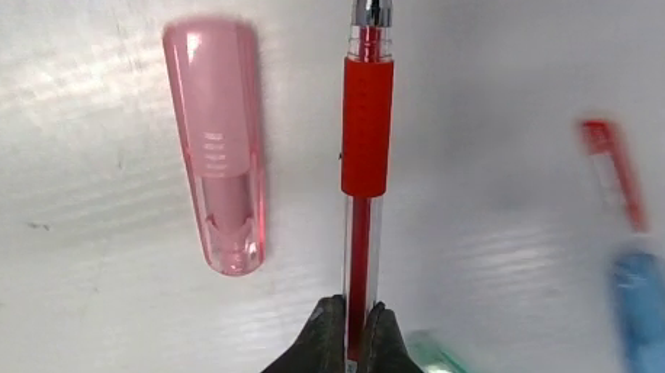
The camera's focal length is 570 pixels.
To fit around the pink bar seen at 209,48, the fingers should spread 2.6 cm.
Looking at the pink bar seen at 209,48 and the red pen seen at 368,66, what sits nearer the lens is the red pen.
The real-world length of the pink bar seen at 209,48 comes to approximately 8.8 cm.
